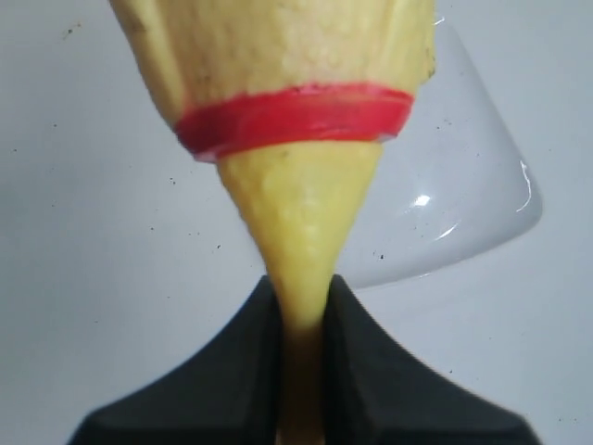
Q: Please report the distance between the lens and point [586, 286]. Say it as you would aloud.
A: fifteen inches
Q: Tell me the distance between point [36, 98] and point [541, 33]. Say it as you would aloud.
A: nineteen inches
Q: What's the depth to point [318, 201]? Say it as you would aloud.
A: four inches
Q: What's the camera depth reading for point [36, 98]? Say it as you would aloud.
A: fifteen inches
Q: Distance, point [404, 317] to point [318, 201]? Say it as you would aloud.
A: eleven inches
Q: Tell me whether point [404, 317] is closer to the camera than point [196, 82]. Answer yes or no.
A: no
